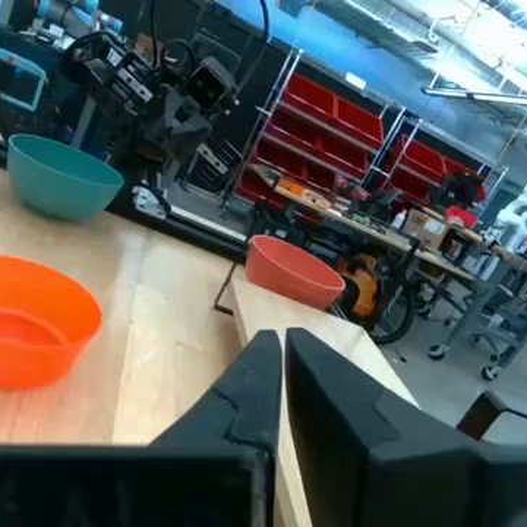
| sideways move to the orange bowl at pixel (x=15, y=324) | 187 mm to the left |
| fingertip approach distance the orange bowl at pixel (x=15, y=324) | 243 mm |
